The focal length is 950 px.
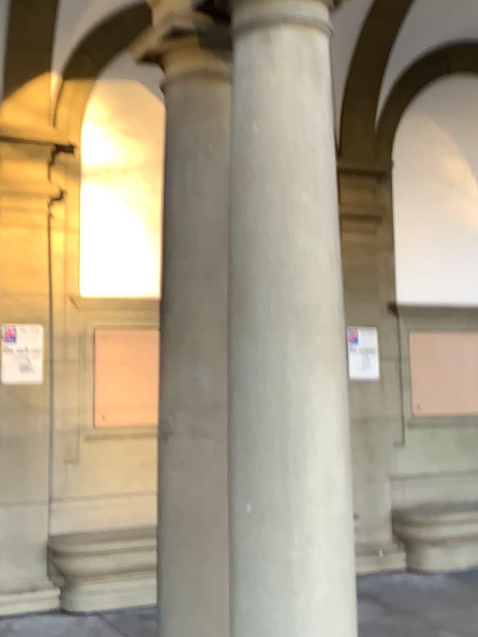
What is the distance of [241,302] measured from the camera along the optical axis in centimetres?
317

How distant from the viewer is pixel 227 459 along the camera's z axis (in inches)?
134

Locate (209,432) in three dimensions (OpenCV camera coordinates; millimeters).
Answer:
(-112, 428, 3637)

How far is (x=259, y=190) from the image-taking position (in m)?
3.14

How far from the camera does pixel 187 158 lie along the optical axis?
3.76 meters

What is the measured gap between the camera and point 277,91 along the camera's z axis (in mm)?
3161

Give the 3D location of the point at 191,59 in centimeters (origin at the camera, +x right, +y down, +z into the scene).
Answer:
(-19, -104, 376)

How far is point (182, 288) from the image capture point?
3.74 metres

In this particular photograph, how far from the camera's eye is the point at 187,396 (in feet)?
12.1

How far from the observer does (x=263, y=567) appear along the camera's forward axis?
309 centimetres

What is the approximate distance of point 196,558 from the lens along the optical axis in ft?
12.0
